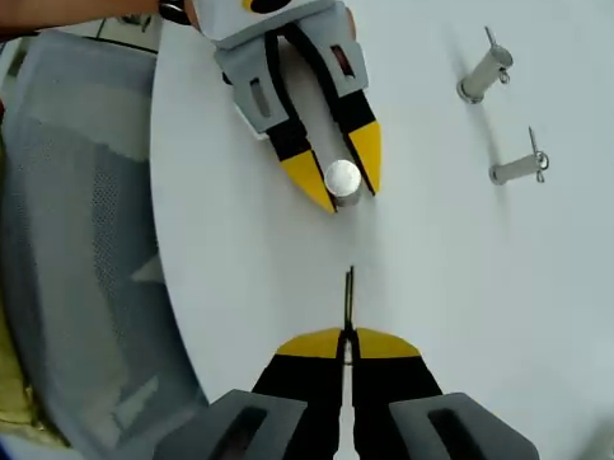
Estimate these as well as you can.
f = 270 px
camera to pixel (x=169, y=29) distance pls
a) 23 centimeters b) 37 centimeters
Answer:
a
In this picture, how far from the camera is pixel (x=258, y=162)?
a) 21 centimeters b) 44 centimeters c) 30 centimeters d) 15 centimeters
Answer:
a
I want to know how far pixel (x=336, y=225) is from pixel (x=191, y=104).
a) 36 centimeters b) 18 centimeters c) 9 centimeters
Answer:
b
